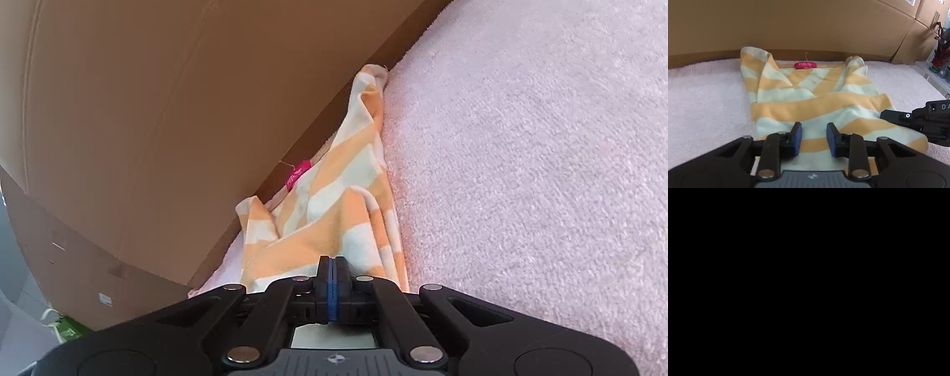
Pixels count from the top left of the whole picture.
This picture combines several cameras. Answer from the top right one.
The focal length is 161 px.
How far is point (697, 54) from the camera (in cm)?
21.3
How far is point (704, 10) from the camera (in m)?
0.168
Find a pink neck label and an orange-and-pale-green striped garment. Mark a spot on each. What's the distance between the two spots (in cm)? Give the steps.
Pink neck label: pixel (805, 65), depth ~ 27.2 cm
Orange-and-pale-green striped garment: pixel (809, 99), depth ~ 18.9 cm
Offset across the image ~ 5.4 cm
Depth offset = 27.2 - 18.9 = 8.3 cm
Distance = sqrt(offset across the image**2 + depth offset**2) = sqrt(5.4**2 + 8.3**2) = 9.9 cm
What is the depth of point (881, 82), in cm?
33.4
